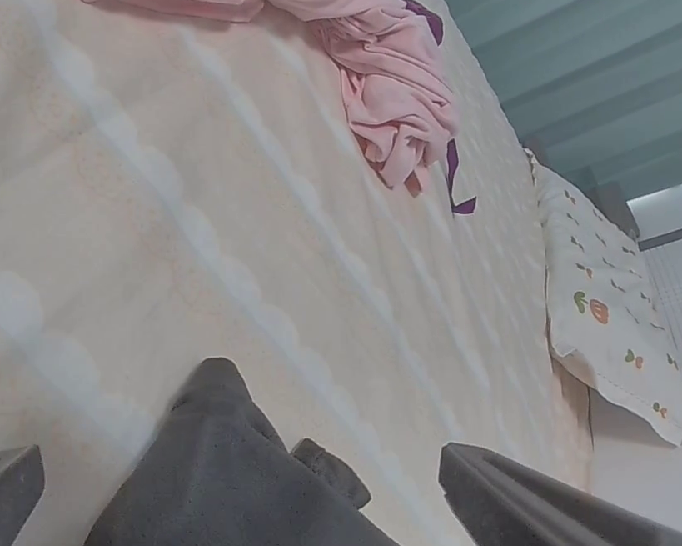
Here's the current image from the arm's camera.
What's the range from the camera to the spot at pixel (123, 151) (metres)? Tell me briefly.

Looking through the camera, the spot at pixel (123, 151) is about 0.145 m away.

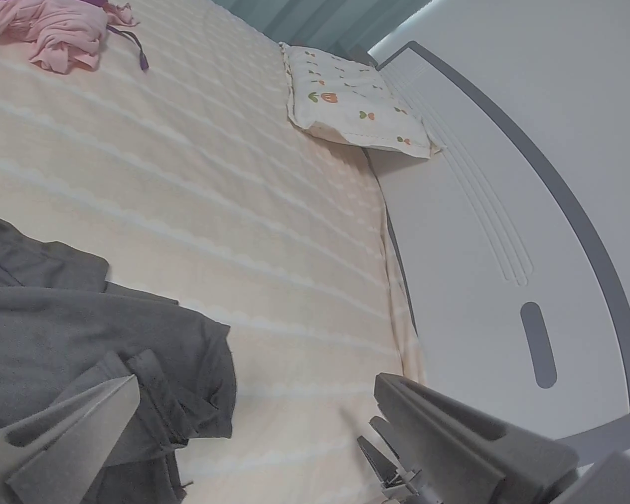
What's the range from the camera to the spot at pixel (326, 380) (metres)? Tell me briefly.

Looking through the camera, the spot at pixel (326, 380) is about 0.341 m away.

